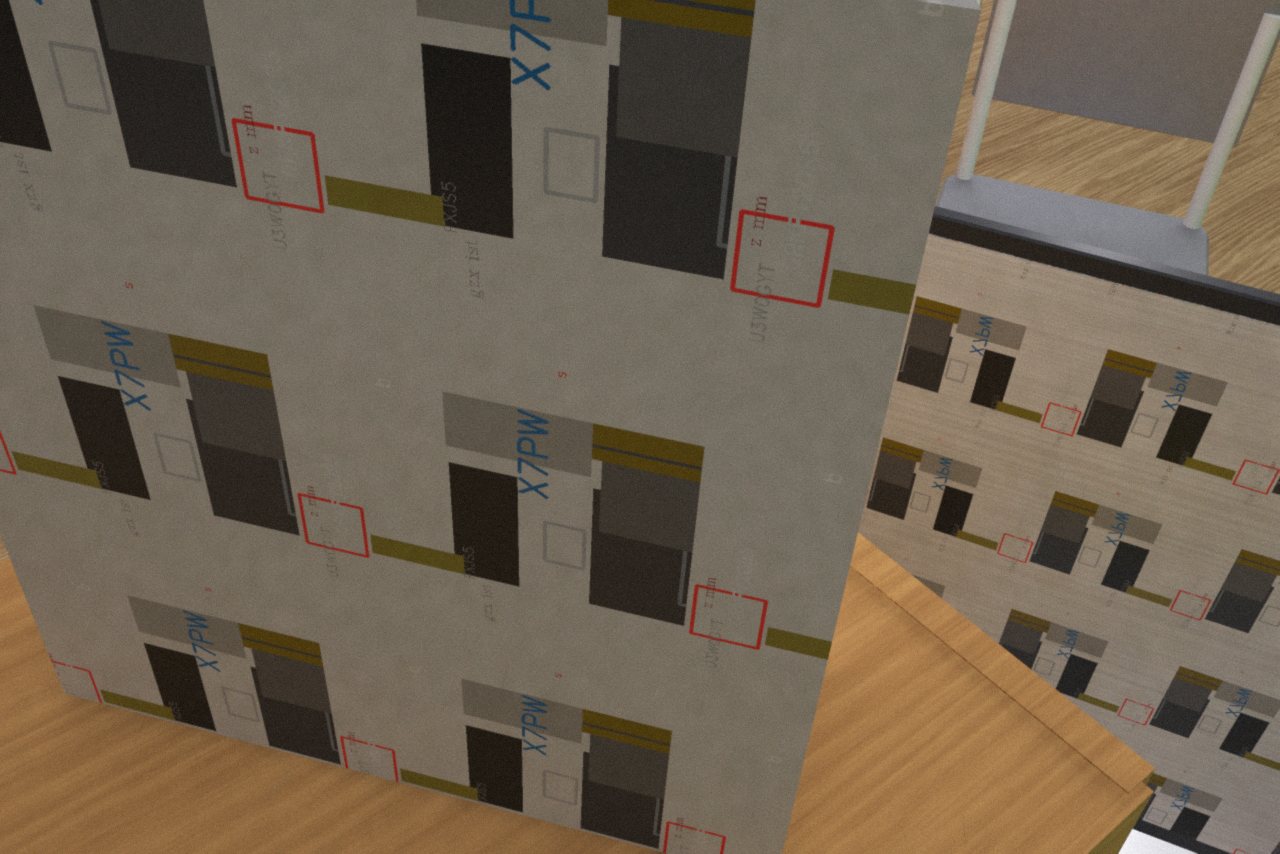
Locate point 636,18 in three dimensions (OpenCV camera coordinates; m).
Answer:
(0.000, -0.053, 0.162)

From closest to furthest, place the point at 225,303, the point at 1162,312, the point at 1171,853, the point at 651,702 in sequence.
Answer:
1. the point at 225,303
2. the point at 651,702
3. the point at 1162,312
4. the point at 1171,853

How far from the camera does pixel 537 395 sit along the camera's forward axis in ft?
0.682

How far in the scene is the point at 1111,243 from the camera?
6.642ft

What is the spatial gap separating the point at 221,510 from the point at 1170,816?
570mm

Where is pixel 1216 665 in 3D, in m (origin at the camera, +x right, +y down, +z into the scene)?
(0.267, 0.110, 0.580)

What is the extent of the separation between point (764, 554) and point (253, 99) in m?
0.111

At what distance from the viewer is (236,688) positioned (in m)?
0.289

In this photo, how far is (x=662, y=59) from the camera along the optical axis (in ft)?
0.540

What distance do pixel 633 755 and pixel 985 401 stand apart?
12.95 inches

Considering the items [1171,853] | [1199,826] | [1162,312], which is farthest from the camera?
[1171,853]

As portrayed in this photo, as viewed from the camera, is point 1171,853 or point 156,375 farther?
point 1171,853

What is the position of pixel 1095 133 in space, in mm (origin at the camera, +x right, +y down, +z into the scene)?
(1209, -779, 3322)

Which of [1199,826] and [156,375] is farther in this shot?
[1199,826]

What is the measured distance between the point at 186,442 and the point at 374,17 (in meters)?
0.102

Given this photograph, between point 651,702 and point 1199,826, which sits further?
point 1199,826

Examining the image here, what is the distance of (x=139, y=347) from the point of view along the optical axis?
22.5 centimetres

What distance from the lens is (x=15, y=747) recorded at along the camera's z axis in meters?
0.299

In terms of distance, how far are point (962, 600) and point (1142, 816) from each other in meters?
0.163

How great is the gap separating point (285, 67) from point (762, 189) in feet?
0.233

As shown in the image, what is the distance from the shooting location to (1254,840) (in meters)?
0.636

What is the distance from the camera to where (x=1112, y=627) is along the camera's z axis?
1.941ft

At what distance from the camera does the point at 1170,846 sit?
0.795m
